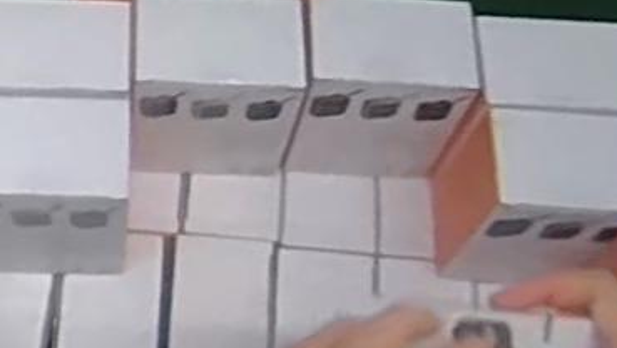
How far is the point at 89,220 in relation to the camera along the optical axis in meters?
0.567

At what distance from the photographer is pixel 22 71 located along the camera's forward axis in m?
0.574

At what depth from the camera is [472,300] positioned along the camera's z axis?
687mm

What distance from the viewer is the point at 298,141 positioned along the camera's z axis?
0.666 meters

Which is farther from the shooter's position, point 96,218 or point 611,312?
point 96,218

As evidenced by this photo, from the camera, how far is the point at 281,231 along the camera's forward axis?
68.6 cm

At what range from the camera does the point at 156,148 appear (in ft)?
2.218

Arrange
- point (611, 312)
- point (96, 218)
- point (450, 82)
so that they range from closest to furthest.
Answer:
point (611, 312)
point (96, 218)
point (450, 82)

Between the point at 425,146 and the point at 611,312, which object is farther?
the point at 425,146

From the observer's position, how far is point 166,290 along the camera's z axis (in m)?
0.651

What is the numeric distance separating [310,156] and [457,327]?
0.270 m

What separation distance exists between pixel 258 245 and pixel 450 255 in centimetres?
12.6

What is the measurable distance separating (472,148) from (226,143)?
15.4 cm

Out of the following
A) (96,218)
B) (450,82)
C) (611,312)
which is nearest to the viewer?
(611,312)

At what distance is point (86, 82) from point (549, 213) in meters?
0.268

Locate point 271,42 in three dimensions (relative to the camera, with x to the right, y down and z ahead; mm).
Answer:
(-22, -78, 619)

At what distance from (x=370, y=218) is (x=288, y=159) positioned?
0.233 ft

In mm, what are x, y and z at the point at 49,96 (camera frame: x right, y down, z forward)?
(-144, -44, 569)

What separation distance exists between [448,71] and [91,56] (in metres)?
0.209

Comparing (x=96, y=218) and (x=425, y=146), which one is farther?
(x=425, y=146)

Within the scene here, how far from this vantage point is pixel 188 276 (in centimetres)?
66.0

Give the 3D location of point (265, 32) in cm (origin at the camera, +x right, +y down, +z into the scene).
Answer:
(-2.6, -8.4, 61.9)

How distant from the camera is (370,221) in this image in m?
0.707
